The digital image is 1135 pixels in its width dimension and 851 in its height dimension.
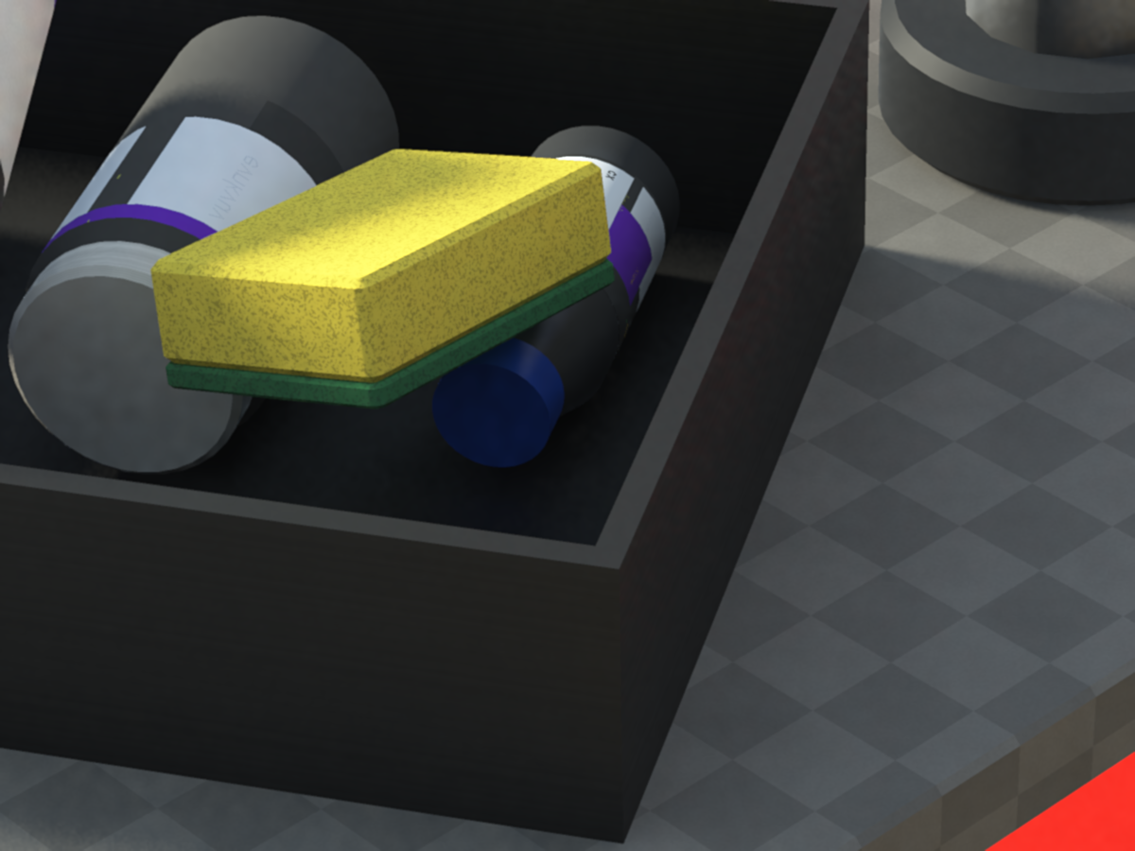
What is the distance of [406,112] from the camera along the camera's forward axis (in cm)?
119.7

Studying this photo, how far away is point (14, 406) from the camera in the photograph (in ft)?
3.702

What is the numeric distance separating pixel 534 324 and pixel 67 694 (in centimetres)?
14.4

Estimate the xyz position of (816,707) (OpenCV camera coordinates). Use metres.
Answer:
(0.057, 0.065, 1.022)

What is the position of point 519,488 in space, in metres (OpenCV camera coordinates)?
(-0.012, 0.015, 1.093)

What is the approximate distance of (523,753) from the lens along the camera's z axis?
38.41 inches

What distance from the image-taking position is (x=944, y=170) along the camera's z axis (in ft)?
3.981

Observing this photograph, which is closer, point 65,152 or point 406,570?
point 406,570

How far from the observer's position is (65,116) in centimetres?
122.7

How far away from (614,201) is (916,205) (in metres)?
0.113

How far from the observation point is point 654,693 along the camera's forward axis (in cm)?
99.5

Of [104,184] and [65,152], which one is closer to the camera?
[104,184]

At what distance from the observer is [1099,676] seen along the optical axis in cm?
103.0

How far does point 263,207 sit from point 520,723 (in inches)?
7.29

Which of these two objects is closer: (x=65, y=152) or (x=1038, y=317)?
(x=1038, y=317)

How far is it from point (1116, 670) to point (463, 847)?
0.163 metres

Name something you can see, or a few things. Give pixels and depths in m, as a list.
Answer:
- jar [165,196]: 1.085 m

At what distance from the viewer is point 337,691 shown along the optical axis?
3.215 feet
